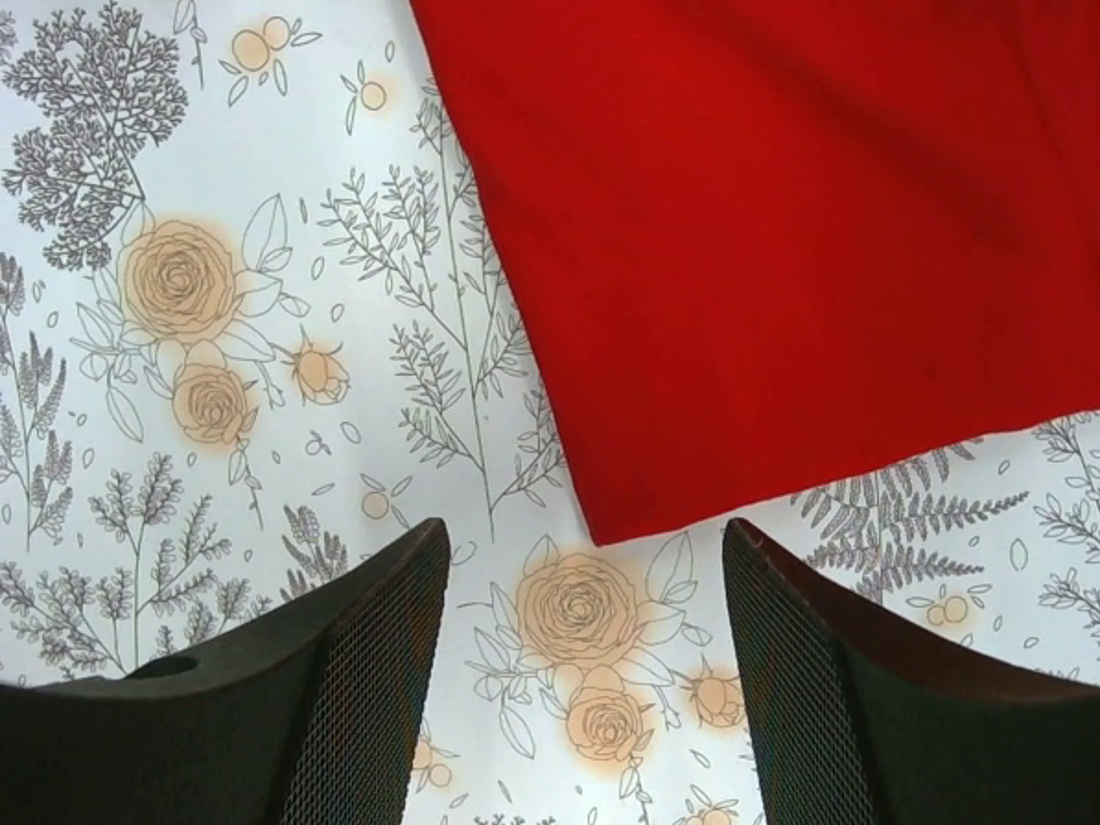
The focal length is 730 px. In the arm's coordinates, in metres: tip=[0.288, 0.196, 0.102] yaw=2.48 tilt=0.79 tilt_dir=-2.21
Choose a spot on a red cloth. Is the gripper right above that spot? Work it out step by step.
Red cloth: at (830, 236)
Where the gripper would land: (594, 481)
Error right in the picture ~ 0.072 m
Error up in the picture ~ 0.077 m
Picture right, in the arm's axes = (cos(yaw), sin(yaw)) = (cos(2.48), sin(2.48)) = (-0.789, 0.614)
Picture up, in the arm's axes = (-sin(yaw), cos(yaw)) = (-0.614, -0.789)
Move = error right * picture right + error up * picture up = 0.072 * (-0.789, 0.614) + 0.077 * (-0.614, -0.789) = (-0.104, -0.017) m
Goal = tip + move = (0.288, 0.196) + (-0.104, -0.017) = (0.184, 0.179) m
Length of the move = sqrt((-0.104)**2 + (-0.017)**2) = 0.105 m
Lined up (within 0.02 m)? 0.105 >= 0.02, so no
